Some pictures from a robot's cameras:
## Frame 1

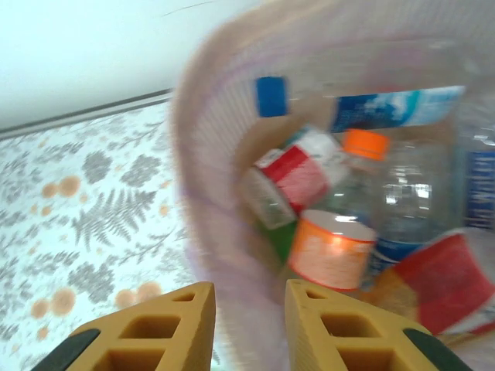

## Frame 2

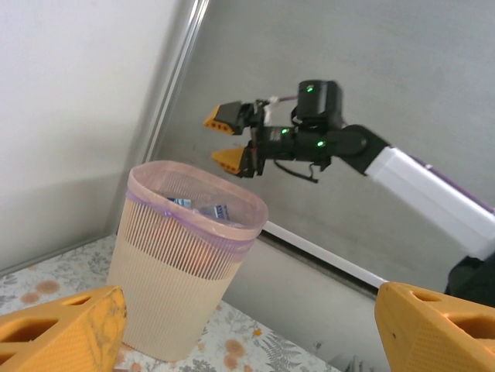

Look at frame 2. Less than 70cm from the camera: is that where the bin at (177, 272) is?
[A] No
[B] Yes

B

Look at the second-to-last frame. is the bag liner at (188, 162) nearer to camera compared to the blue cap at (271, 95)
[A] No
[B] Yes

B

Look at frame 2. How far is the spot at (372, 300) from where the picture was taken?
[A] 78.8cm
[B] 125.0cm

A

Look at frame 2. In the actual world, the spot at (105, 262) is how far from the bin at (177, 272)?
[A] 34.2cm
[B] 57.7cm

A

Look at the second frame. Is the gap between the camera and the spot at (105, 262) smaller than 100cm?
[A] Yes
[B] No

A

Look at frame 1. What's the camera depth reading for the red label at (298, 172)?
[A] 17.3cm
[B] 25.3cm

B

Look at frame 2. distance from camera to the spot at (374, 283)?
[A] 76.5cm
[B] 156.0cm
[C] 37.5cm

A

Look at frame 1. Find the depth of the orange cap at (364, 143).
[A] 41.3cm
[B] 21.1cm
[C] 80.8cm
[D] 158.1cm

B

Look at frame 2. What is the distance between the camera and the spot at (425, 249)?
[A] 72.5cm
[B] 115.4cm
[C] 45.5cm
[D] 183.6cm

A

